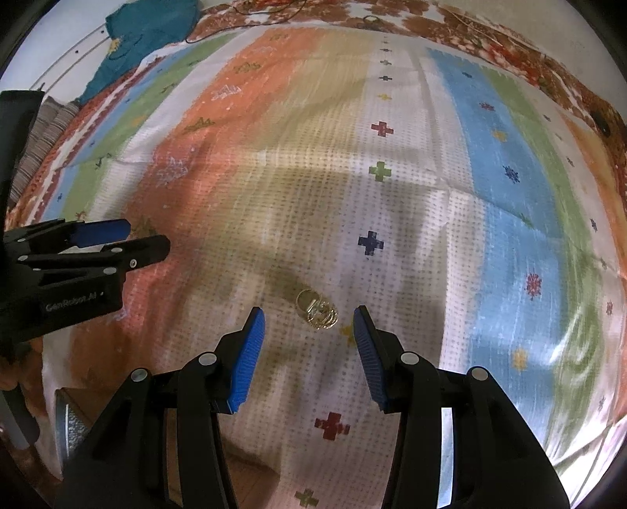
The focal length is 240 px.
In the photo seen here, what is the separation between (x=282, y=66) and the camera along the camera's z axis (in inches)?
9.79

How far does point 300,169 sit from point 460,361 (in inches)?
6.93

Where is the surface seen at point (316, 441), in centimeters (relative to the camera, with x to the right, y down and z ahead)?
(0.2, 10.8, 11.1)

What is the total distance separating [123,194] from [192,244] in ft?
0.407

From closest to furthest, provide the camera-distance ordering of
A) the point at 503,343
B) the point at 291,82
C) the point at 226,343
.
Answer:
the point at 226,343, the point at 503,343, the point at 291,82

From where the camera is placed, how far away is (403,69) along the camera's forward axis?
0.237m

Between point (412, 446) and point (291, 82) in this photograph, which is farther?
point (291, 82)

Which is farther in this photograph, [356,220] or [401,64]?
[401,64]

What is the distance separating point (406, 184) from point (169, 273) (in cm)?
18.9

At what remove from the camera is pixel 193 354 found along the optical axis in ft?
0.445

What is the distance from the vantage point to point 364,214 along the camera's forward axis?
158 mm

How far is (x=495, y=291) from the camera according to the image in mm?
132

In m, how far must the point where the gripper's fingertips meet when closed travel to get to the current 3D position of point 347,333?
0.021

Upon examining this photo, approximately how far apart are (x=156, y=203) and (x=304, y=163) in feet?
0.455

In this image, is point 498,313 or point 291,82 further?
point 291,82

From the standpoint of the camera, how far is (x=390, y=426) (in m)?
0.107

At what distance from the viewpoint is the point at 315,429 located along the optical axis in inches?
4.48

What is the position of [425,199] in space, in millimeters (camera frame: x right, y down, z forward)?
(81, -40, 156)

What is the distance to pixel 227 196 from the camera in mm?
176

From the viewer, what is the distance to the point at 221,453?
0.141ft

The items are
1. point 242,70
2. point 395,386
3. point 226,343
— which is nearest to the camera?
point 395,386

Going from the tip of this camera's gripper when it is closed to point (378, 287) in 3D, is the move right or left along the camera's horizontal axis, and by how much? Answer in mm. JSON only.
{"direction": "right", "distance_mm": 39}

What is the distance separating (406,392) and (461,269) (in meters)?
0.106

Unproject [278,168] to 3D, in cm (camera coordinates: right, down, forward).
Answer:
(-2.7, -6.9, 18.0)

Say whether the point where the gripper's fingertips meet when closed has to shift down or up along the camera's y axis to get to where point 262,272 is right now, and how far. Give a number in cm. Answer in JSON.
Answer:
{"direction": "up", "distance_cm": 2.6}

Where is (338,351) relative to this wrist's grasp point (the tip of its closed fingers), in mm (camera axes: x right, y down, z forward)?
(14, 18, 1)

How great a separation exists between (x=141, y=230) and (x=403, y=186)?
0.220 metres
